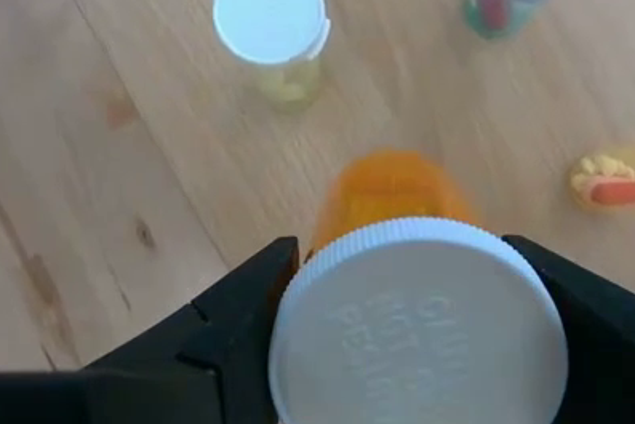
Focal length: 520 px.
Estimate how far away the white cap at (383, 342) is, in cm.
7.5
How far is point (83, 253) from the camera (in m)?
0.311
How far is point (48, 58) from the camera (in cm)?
31.8
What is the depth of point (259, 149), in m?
0.178
